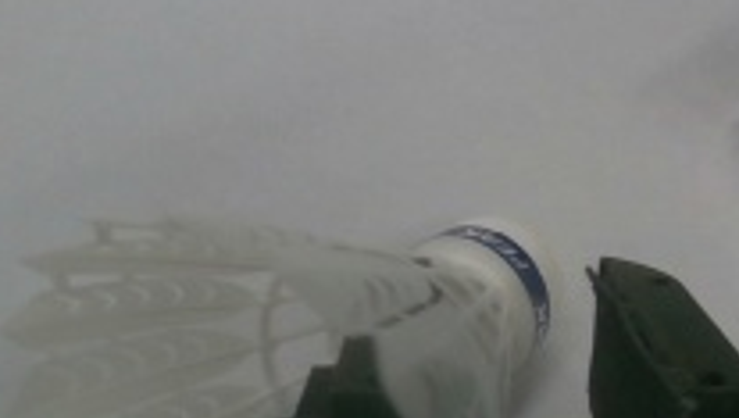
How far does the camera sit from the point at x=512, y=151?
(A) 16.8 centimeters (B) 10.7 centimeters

A

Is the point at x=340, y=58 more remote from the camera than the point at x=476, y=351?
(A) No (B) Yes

B

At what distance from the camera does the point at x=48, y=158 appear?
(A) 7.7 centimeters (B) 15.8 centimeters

B

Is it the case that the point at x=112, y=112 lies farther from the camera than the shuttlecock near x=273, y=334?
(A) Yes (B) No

A

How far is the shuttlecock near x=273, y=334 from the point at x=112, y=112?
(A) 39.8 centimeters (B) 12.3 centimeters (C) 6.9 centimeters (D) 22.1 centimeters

C

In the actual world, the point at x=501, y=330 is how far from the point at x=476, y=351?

0.6 centimeters

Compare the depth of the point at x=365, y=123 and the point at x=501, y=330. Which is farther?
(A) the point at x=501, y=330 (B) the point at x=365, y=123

B

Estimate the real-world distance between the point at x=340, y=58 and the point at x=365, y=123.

2.0 centimeters

